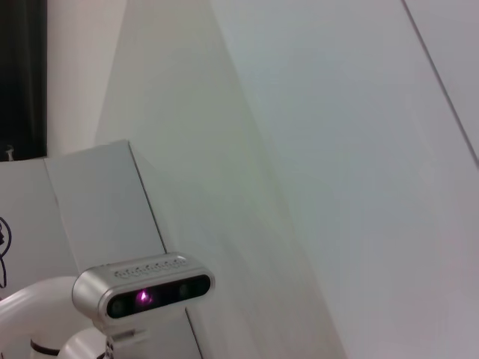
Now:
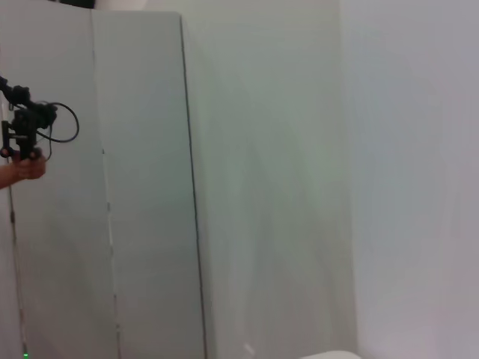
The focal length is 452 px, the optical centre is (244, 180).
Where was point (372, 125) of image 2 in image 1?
[306, 189]
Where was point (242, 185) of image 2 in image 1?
[223, 275]
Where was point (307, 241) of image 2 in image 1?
[294, 308]
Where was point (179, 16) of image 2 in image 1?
[128, 143]
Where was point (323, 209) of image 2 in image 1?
[297, 274]
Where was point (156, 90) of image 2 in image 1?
[124, 212]
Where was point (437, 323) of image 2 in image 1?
[414, 343]
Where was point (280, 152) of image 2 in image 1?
[246, 234]
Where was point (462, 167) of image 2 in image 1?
[380, 202]
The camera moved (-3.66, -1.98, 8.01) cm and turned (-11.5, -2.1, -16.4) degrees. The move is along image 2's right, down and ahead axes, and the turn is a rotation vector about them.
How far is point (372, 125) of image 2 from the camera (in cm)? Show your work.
In image 1: (306, 189)
Lens distortion: small
Corrected for the turn = (306, 189) rotated by (11.5, 2.1, 16.4) degrees = (332, 118)
Parallax in x = 332 - 372 = -40 px
Pixels from centre = 332 - 244 = 88 px
Depth = (focal length · move right - pixels from centre · move ahead) / parallax = (452 · (-3.66) - 88 · 8.01) / (-40) = (-1654.32 - 704.88) / (-40) = -2359.2 / (-40) = 59.0 cm
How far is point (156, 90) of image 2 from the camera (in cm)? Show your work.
In image 1: (124, 212)
Lens distortion: small
Corrected for the turn = (124, 212) rotated by (11.5, 2.1, 16.4) degrees = (149, 89)
Parallax in x = 149 - 156 = -7 px, too small to triangulate
Depth by eye ≈ 124.6 cm
